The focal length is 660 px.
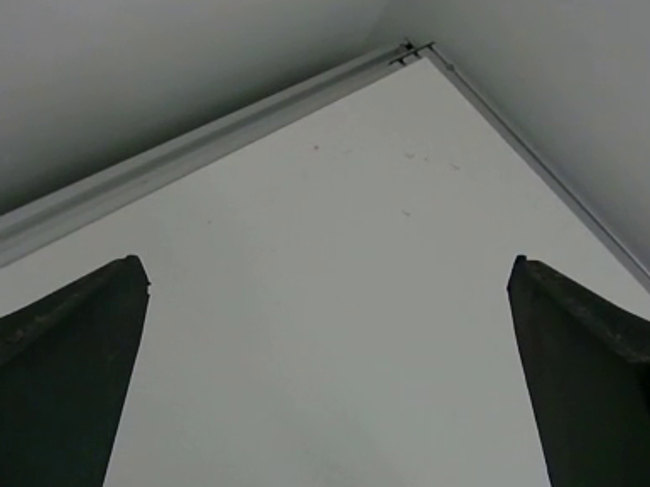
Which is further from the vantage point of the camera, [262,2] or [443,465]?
[262,2]

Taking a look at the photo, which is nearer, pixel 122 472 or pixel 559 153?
pixel 122 472

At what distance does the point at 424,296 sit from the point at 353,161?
14.1 cm

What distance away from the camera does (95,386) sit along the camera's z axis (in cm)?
12.6

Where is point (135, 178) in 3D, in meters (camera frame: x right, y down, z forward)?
(-0.148, -0.051, 0.522)

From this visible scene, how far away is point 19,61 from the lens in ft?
1.50

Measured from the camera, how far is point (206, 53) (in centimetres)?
61.3

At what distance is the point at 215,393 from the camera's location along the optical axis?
450 millimetres

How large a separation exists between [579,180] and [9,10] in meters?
0.60

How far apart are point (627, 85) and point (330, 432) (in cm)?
47.3

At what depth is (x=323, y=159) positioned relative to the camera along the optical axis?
59.1 cm

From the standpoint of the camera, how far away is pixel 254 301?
495 mm

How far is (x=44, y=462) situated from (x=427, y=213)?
521 mm

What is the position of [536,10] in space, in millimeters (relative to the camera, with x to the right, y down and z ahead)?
(230, -253, 694)

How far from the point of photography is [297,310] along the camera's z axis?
0.50 metres

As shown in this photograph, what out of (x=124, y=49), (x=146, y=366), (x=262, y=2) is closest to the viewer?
(x=146, y=366)

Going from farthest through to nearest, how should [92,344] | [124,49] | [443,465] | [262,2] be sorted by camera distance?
1. [262,2]
2. [124,49]
3. [443,465]
4. [92,344]

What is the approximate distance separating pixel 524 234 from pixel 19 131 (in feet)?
1.50

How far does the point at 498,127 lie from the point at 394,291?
0.28m

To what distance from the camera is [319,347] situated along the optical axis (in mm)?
496

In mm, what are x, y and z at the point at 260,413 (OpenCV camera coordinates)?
(-42, 113, 455)

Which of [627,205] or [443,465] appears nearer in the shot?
[443,465]

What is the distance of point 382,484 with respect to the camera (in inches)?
18.19
